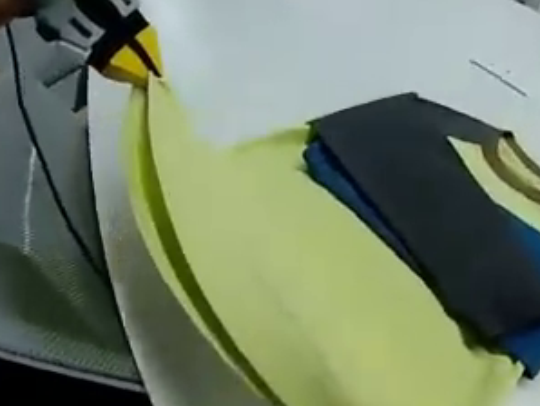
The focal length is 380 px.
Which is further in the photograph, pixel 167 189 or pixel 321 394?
pixel 167 189

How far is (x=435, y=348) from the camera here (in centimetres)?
21.9

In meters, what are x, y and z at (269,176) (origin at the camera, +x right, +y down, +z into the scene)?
(-0.002, -0.025, 0.361)

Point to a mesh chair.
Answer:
[24,265]

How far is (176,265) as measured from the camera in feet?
0.608

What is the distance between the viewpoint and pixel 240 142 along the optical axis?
41.0 centimetres

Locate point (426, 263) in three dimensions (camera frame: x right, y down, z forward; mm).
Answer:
(117, 44, 267)

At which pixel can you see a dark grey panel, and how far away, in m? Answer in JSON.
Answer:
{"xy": [459, 202], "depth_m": 0.311}

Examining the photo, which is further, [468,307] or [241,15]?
[241,15]

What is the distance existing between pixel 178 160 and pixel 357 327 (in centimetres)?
15.5

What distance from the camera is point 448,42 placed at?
1.970 feet

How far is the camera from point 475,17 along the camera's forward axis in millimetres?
740

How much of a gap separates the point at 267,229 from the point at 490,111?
1.090 feet

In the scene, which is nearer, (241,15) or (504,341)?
(504,341)

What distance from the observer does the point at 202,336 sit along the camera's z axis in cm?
26.0

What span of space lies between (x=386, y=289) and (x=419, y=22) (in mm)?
636

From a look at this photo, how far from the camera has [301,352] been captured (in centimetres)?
13.1

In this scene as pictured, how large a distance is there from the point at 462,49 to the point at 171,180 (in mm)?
576

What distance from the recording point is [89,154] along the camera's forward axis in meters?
0.467
